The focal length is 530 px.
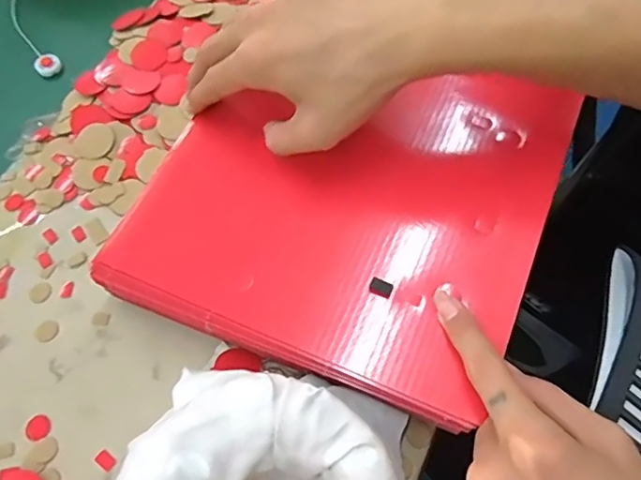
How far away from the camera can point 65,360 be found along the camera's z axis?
320 mm

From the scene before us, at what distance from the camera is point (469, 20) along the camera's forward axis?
0.807 ft

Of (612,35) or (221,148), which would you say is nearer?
(612,35)

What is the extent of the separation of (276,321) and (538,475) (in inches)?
5.59

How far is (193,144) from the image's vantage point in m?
0.334

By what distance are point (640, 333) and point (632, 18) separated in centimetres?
15.2

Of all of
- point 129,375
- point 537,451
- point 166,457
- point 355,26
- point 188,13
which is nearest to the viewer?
point 537,451

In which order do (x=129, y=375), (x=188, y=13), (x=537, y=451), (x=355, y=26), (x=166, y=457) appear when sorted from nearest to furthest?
(x=537, y=451)
(x=166, y=457)
(x=355, y=26)
(x=129, y=375)
(x=188, y=13)

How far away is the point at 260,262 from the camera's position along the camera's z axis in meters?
0.297

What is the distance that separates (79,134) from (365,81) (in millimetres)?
237

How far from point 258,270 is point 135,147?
15.6cm

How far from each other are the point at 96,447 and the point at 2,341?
0.308ft

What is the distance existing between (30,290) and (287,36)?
0.231 metres

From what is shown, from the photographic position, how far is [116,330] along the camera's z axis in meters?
0.328

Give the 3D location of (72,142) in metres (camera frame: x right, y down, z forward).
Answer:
(-0.180, -0.070, 0.387)

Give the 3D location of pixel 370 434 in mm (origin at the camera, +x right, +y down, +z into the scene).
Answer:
(22, 86, 236)

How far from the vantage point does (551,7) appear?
23.9 cm

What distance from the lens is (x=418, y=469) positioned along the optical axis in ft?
0.931

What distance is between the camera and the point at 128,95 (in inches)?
15.75

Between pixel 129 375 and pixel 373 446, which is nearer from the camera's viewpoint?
pixel 373 446

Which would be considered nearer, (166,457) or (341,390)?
(166,457)

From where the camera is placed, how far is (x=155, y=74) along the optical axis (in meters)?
0.409

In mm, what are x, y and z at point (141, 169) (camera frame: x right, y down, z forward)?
(-125, -50, 374)
